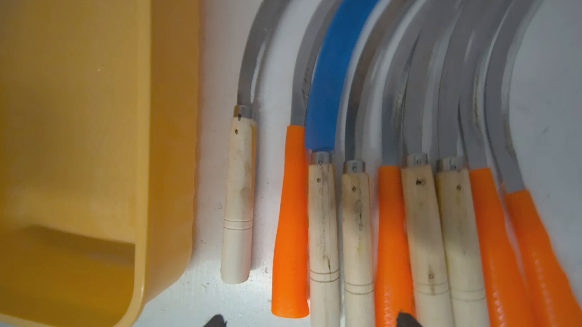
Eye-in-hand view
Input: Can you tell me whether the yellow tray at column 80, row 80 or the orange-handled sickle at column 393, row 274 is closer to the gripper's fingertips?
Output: orange-handled sickle
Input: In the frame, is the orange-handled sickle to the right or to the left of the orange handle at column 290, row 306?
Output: right
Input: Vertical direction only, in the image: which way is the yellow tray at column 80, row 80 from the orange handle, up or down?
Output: up
